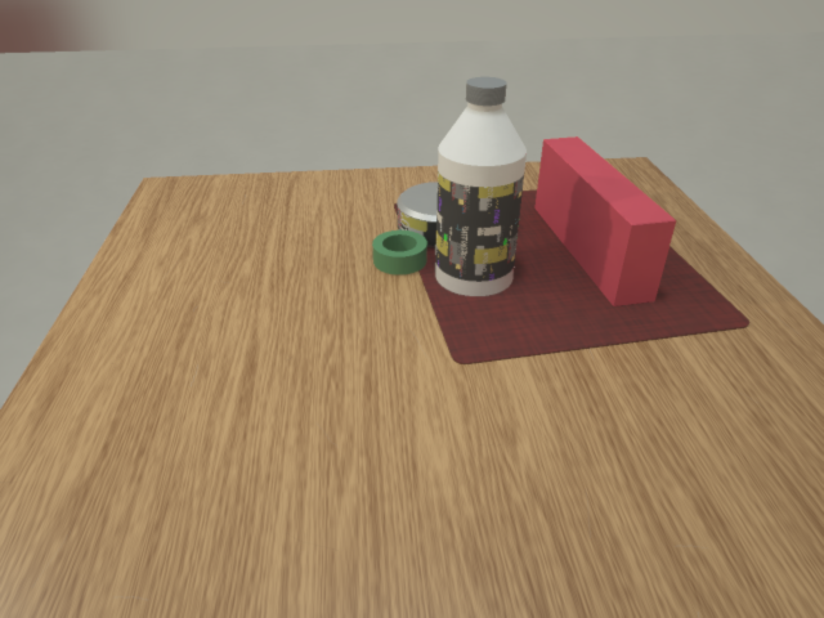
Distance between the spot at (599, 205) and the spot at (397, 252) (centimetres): 18 cm
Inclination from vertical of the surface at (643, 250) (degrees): 0°
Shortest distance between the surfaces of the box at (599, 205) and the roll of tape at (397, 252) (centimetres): 14 cm
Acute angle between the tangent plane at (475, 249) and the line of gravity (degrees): 0°
